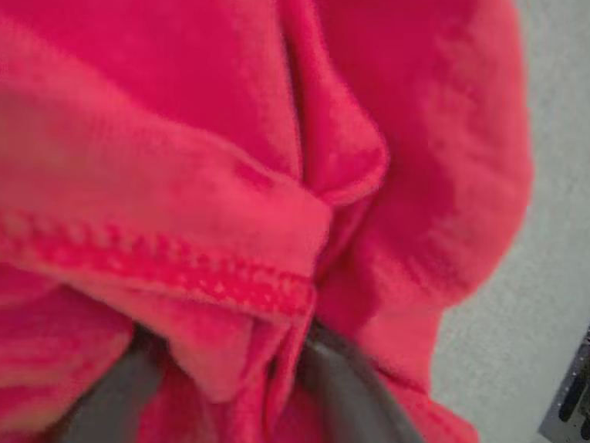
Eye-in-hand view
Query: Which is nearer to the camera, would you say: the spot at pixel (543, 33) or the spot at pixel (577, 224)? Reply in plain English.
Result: Between the spot at pixel (543, 33) and the spot at pixel (577, 224), the lens is nearest to the spot at pixel (543, 33).
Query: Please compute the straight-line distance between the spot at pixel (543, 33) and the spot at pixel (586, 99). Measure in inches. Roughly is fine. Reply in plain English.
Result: The real-world distance between the spot at pixel (543, 33) and the spot at pixel (586, 99) is approximately 1 inch.
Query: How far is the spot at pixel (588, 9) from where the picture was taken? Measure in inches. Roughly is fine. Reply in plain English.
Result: The z-distance from the camera to the spot at pixel (588, 9) is 6 inches.
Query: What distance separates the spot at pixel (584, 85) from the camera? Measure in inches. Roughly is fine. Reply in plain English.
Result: The z-distance from the camera to the spot at pixel (584, 85) is 6 inches.
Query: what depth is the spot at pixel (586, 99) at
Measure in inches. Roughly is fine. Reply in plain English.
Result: The spot at pixel (586, 99) sits 6 inches from the camera.
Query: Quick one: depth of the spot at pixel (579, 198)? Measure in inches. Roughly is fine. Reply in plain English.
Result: The spot at pixel (579, 198) appears at a camera distance of 6 inches.
